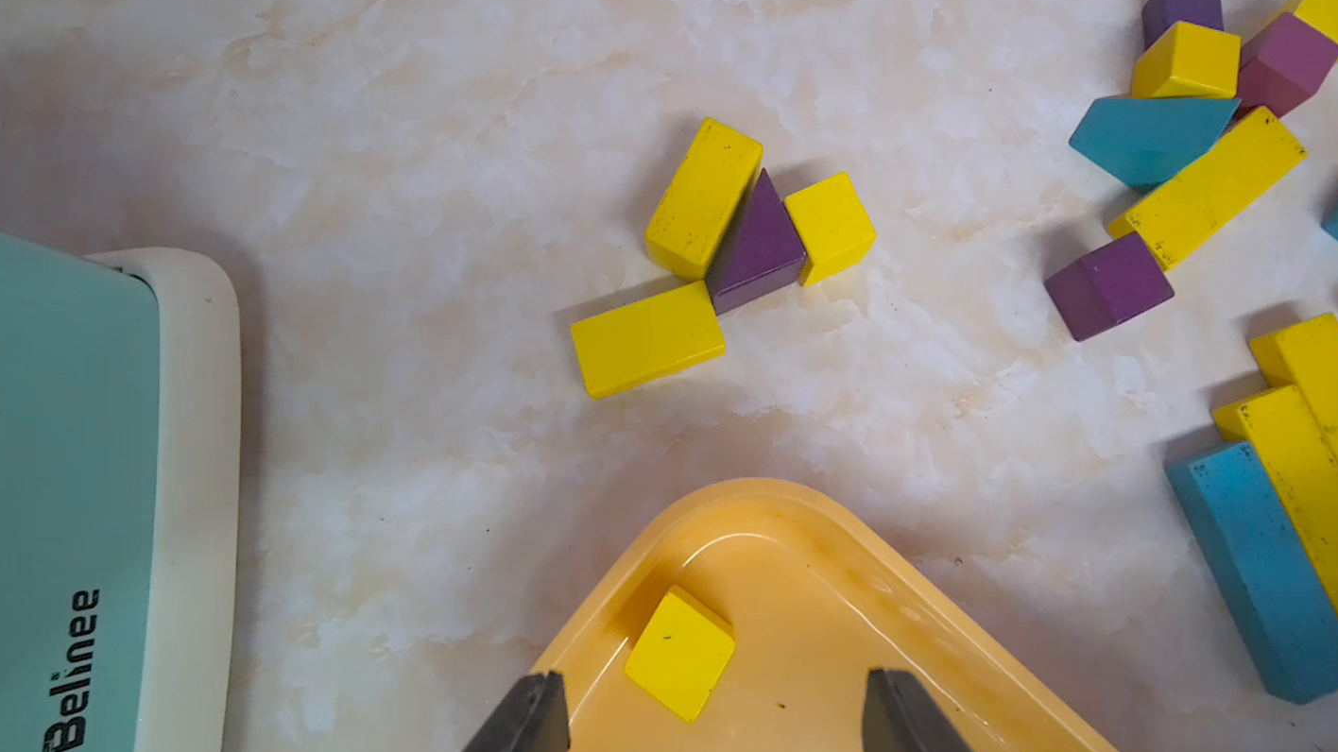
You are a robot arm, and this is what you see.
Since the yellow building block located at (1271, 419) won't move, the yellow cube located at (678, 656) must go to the right in the image to meet it.
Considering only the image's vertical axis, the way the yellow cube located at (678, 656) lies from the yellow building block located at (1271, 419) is down.
